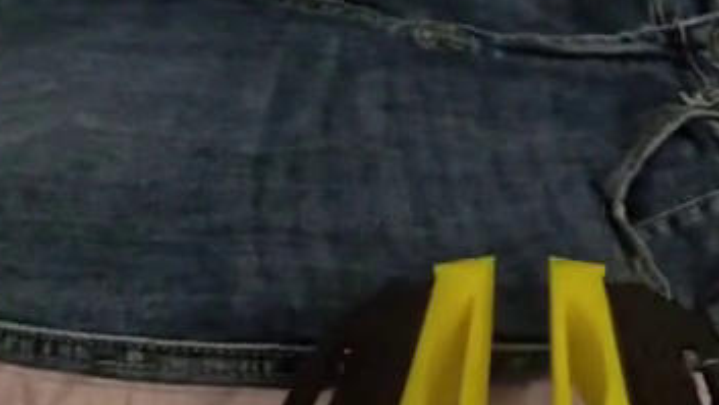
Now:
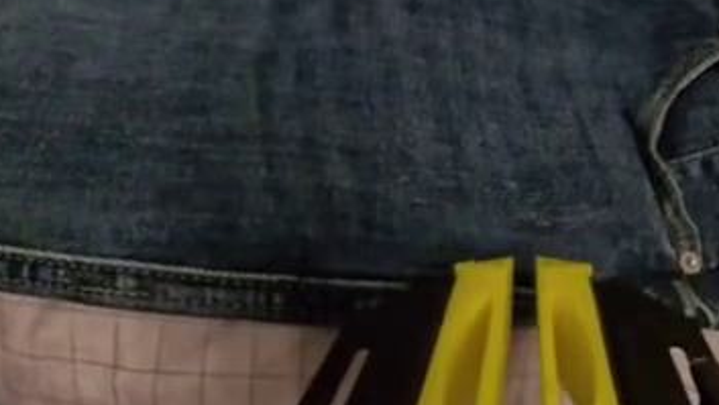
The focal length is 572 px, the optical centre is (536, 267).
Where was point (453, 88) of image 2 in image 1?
[428, 175]
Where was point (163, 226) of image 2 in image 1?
[169, 307]
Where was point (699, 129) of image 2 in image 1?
[664, 190]
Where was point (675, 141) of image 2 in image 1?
[641, 204]
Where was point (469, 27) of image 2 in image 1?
[443, 120]
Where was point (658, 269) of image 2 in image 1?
hidden
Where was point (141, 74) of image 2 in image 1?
[151, 178]
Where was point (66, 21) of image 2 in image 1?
[85, 134]
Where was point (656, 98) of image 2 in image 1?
[623, 167]
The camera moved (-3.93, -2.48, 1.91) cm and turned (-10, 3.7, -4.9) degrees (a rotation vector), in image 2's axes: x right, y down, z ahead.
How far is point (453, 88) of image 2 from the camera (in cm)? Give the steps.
Same point in image 1: (428, 175)
Lens distortion: small
With the camera's turn undone = (428, 175) rotated by (10, -3.7, 4.9) degrees = (396, 55)
Shift in x = 396 - 453 = -57 px
Pixels from centre = 396 - 536 = -140 px
Depth = (focal length * move right - pixels from centre * move ahead) / shift = (572 * (-3.93) - (-140) * 1.91) / (-57) = (-2247.96 - (-267.4)) / (-57) = -1980.56 / (-57) = 34.7 cm
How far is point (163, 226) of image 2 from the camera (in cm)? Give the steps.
Same point in image 1: (169, 307)
Lens distortion: too large to triangulate
Depth by eye ≈ 26.1 cm
